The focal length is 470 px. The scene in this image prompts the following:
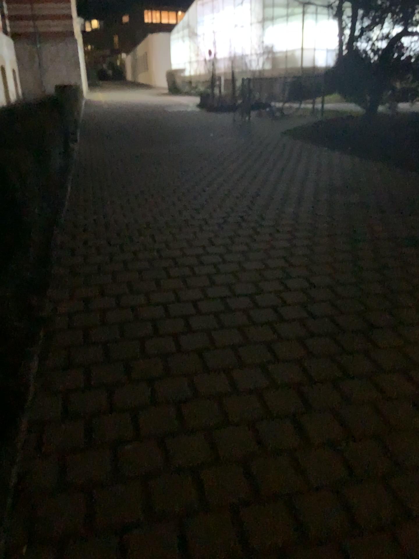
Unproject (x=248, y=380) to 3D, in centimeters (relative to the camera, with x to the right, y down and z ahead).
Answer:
(20, 54, 236)

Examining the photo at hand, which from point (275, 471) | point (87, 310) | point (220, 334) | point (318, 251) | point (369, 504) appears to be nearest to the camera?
point (369, 504)

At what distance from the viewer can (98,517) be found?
1.62 metres

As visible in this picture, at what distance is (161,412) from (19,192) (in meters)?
2.05

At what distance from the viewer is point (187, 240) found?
424 centimetres

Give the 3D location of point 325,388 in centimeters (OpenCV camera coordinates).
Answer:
(57, 57, 230)

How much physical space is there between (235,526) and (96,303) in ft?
6.01

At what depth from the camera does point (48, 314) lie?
9.61 feet

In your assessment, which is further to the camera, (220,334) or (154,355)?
(220,334)

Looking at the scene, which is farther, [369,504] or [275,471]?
[275,471]

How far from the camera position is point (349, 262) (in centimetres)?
376

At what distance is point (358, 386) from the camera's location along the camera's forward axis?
2.32m

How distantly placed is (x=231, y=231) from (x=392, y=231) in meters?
1.56

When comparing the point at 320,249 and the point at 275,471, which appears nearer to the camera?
the point at 275,471

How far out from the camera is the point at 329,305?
3090mm

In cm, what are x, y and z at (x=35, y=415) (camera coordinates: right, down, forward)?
(-78, 63, 210)

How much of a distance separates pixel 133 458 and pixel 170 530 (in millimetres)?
359

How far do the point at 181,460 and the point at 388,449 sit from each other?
0.86m

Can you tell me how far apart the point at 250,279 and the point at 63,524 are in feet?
7.20

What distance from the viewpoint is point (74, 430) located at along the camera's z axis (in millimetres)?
2008

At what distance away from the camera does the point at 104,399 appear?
2.20m

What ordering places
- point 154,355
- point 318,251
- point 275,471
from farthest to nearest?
point 318,251, point 154,355, point 275,471

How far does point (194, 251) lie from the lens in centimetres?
400
